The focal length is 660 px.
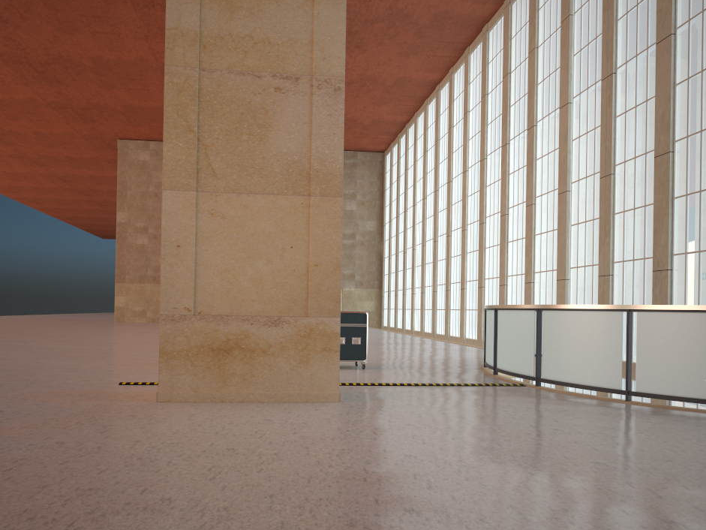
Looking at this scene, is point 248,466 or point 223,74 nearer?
point 248,466

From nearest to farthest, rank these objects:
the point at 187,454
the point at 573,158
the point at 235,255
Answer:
the point at 187,454 < the point at 235,255 < the point at 573,158

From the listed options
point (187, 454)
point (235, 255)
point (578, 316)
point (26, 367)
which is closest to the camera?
point (187, 454)

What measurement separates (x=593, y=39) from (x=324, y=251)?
737 inches

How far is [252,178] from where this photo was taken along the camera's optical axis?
11.3m

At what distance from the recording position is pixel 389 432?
857 centimetres

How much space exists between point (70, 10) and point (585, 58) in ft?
87.9

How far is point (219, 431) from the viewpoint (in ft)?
27.5

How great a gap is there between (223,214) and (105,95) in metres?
44.3

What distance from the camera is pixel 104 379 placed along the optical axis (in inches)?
554

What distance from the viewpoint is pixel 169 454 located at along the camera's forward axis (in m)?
7.00

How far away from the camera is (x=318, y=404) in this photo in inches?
432

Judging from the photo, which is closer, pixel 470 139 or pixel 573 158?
pixel 573 158

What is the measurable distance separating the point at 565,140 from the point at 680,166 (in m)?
7.64

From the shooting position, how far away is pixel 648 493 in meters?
5.82

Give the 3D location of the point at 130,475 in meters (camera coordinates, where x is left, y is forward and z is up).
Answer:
(2.09, 6.09, -1.97)

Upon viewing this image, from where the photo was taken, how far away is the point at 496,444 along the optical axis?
7.87 meters

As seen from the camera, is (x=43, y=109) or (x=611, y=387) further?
(x=43, y=109)

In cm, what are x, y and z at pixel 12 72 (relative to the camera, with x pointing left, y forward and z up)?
(2323, 4595, 1308)

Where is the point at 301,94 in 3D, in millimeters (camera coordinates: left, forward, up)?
(876, 11559, 2914)

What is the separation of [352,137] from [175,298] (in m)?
52.1

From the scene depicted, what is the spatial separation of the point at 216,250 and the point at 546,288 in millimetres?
20203

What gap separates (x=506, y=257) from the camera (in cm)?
3295
